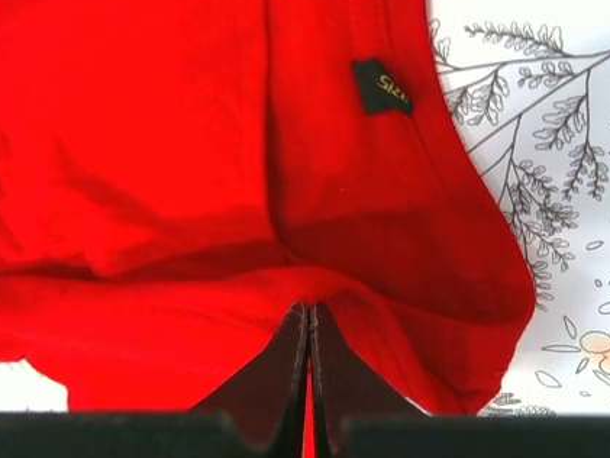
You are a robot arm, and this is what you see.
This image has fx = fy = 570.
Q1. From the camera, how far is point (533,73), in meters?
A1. around 0.148m

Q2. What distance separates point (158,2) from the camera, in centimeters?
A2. around 18.6cm

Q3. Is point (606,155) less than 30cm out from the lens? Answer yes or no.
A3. yes

